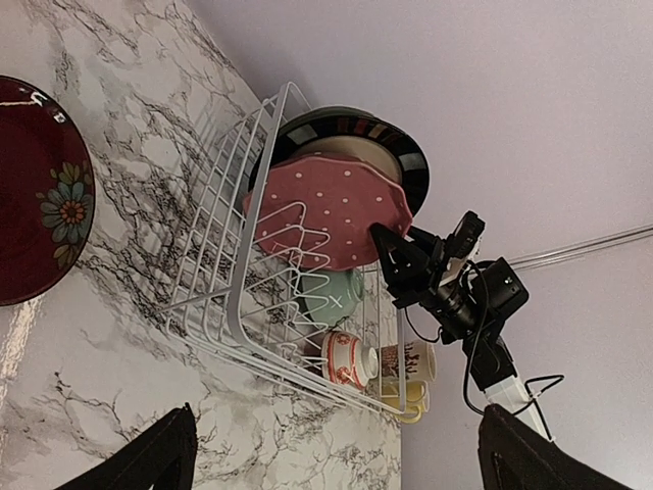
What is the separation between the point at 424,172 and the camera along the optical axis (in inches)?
15.77

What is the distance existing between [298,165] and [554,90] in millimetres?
508

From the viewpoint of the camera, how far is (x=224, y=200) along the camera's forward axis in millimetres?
400

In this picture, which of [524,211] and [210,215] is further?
[524,211]

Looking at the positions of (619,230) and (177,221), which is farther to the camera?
(619,230)

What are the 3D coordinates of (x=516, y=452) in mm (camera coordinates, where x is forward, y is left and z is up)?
(68, -46, -51)

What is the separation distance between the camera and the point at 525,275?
0.95 m

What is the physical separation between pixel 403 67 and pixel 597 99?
39.8cm

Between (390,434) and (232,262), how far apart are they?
0.62 m

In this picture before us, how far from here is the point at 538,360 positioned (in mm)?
801

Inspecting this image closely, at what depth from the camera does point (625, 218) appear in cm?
76.6

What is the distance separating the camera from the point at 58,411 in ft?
0.54

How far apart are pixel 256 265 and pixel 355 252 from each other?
0.429 ft

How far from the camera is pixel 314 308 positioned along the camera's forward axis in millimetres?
469

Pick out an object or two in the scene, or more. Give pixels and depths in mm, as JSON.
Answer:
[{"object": "yellow mug", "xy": [416, 410], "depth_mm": 672}]

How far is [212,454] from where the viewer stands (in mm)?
281

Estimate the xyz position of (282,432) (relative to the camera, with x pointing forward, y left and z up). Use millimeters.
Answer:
(390, 64, -227)

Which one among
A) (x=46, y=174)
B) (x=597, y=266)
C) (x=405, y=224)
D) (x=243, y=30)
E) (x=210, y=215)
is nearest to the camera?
(x=46, y=174)
